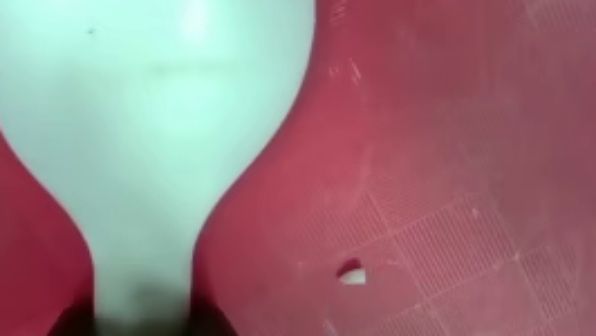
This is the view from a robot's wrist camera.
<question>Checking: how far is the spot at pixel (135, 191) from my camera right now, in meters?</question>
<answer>Roughly 0.081 meters.</answer>
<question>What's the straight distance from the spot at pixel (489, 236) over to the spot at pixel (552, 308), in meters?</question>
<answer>Roughly 0.016 meters.</answer>
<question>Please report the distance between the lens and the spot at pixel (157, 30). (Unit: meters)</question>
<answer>Roughly 0.072 meters.</answer>
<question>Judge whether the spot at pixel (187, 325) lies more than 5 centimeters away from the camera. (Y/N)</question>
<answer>Y.</answer>
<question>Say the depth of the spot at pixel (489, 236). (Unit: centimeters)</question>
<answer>Roughly 10.3 centimeters.</answer>
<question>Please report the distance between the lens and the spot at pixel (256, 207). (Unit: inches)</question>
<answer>Roughly 3.7 inches.</answer>
